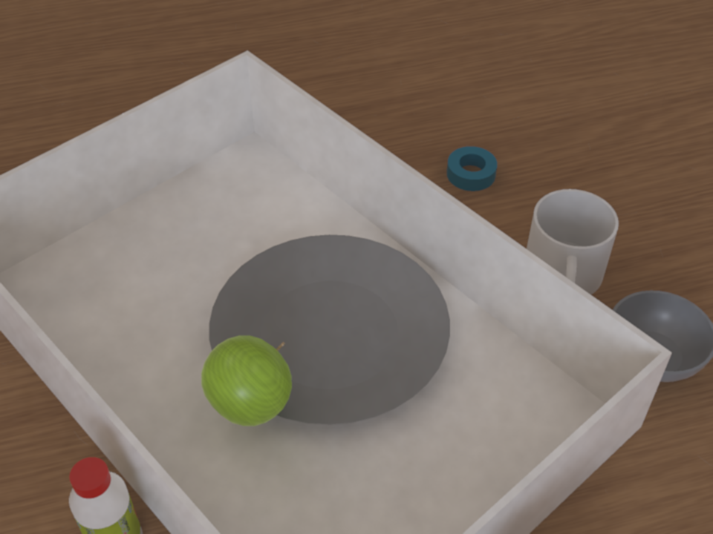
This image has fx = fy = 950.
- What's the z-distance of the bottle at (101, 500) from the camera? In cm, please.
- approximately 75.8 centimeters
- What's the z-distance of the mug at (574, 228) from the camera? In cm, please.
- approximately 106.2 centimeters
- What's the z-distance of the bowl at (671, 329) from the camera? In cm, please.
- approximately 98.8 centimeters
